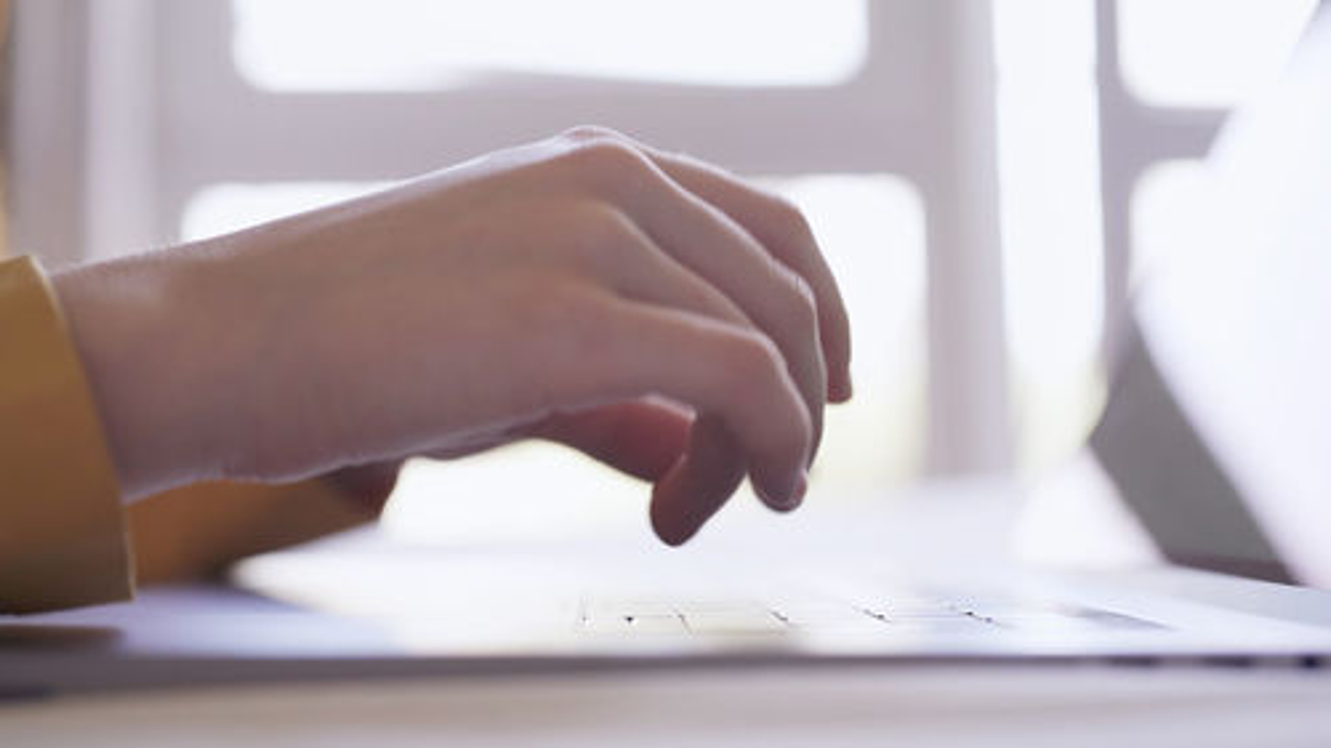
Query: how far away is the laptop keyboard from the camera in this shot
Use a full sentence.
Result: The laptop keyboard lies at roughly 38 cm from the camera.
